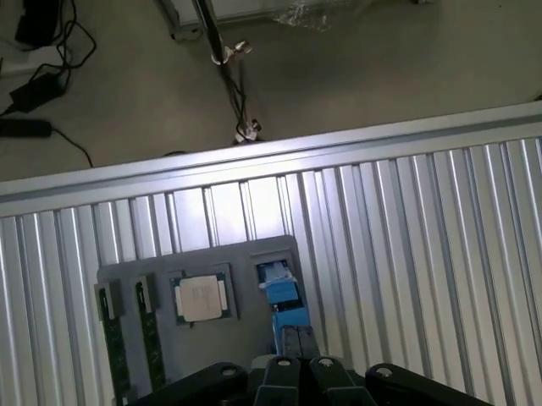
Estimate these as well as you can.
(1) How far apart are pixel (369, 46) and pixel (125, 387) in real space, point to point (centimetres)? Roughly is fine.
Solution: about 130 cm
(2) What's nearer the camera in this picture, pixel (456, 370) or pixel (46, 160)?
Solution: pixel (456, 370)
(3) How far does pixel (412, 183) sit from pixel (47, 191) (centimetres)? Roughly is fine.
Solution: about 39 cm
(4) What depth would a depth sensor at the camera report for pixel (412, 183) (centimetres)? Roughly is fine.
Solution: about 35 cm
(5) Does pixel (47, 191) or pixel (369, 46) sit farther from the camera?
Solution: pixel (369, 46)
(6) closer one? pixel (125, 387) / pixel (456, 33)
Solution: pixel (125, 387)
